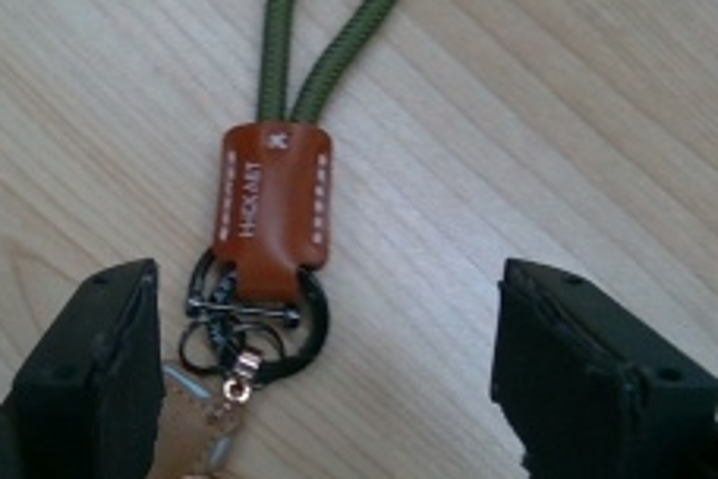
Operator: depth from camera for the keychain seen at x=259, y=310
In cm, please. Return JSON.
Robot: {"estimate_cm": 15}
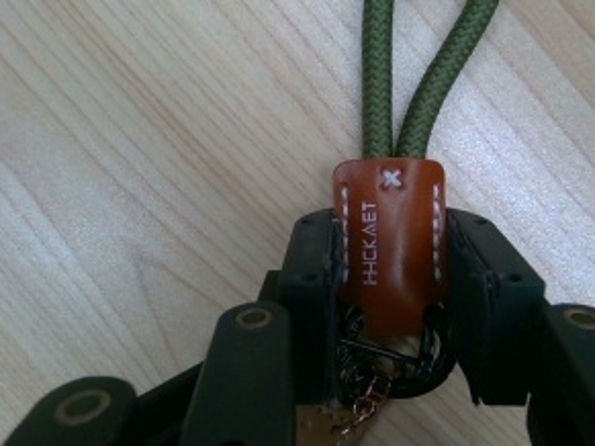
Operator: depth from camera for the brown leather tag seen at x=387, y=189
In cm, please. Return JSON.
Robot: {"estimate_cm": 8}
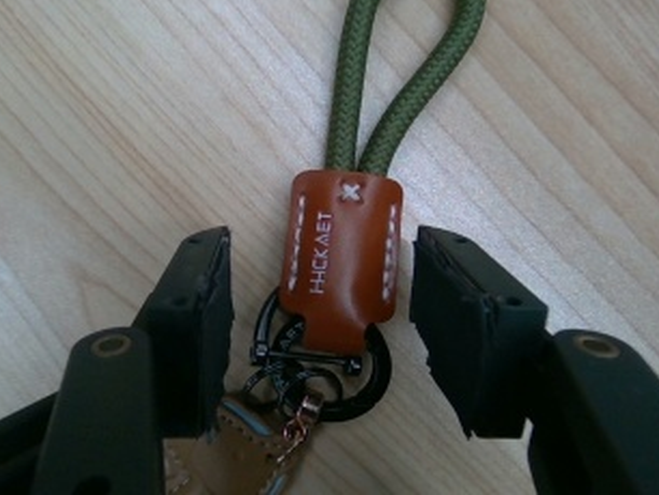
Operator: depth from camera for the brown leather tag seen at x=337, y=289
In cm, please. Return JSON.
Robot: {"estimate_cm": 10}
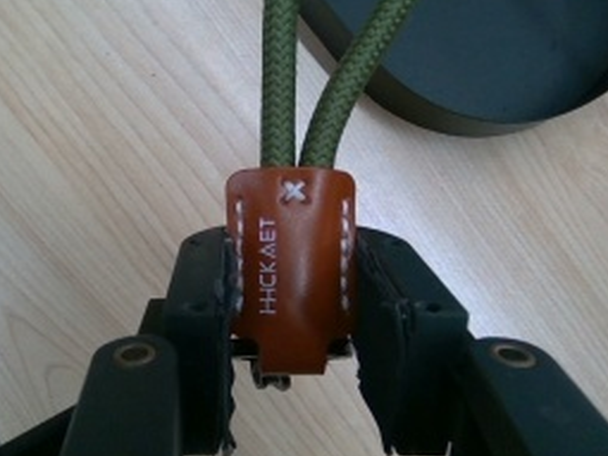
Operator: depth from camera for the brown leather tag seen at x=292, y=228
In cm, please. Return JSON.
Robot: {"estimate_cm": 9}
